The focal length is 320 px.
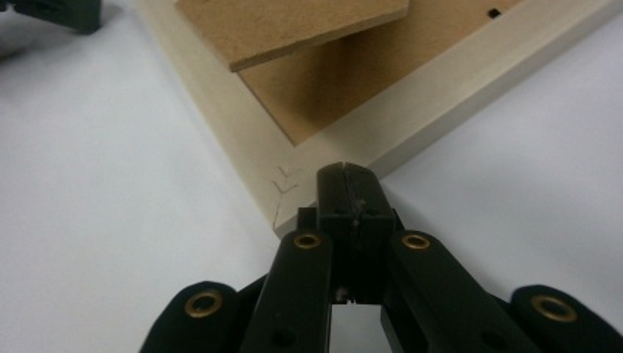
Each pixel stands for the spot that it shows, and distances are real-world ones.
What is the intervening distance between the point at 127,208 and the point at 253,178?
62 mm

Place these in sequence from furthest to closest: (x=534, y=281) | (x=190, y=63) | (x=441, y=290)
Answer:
(x=190, y=63)
(x=534, y=281)
(x=441, y=290)

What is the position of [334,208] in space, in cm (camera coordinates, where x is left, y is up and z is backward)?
(-0.6, -0.8, -8.1)

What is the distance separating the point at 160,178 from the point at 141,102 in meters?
0.052

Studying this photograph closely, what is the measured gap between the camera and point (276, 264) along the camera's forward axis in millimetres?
66

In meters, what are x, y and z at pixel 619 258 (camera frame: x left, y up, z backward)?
(-0.099, -0.026, -0.102)

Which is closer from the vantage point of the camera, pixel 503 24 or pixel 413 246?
pixel 413 246

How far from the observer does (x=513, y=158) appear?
124mm

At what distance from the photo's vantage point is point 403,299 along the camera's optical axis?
0.070 m

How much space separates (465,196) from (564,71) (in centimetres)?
7.9

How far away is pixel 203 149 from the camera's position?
0.148 m

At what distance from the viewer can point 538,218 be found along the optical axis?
0.112 metres

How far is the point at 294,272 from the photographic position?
63 mm

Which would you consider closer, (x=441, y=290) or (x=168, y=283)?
(x=441, y=290)

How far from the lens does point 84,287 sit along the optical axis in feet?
0.412

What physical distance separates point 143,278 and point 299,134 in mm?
84

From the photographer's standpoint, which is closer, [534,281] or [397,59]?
[534,281]

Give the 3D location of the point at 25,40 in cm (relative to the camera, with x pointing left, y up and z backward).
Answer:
(19.0, 9.0, -21.2)

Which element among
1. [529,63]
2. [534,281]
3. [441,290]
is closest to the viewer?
[441,290]

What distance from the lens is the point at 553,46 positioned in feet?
0.462

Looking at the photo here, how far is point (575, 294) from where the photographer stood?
10.0 cm

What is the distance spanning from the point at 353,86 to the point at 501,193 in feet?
0.256
